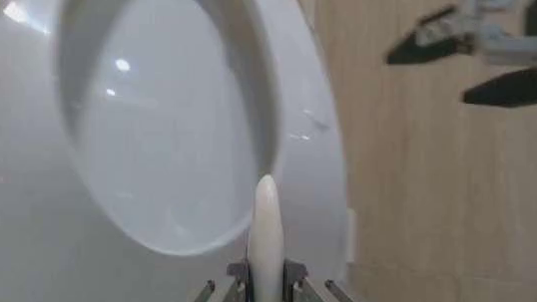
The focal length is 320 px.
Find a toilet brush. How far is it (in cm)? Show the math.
Position in the image: (266, 236)
Edges: (248, 242), (283, 242)
Span in the image = 283 - 248 = 35 px
Real span ≈ 2.1 cm
Depth = focal length * real span / span in the image = 320 * 2.1 / 35 = 19.2 cm
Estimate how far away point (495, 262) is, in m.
0.478
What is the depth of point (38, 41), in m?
0.216
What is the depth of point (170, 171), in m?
0.338
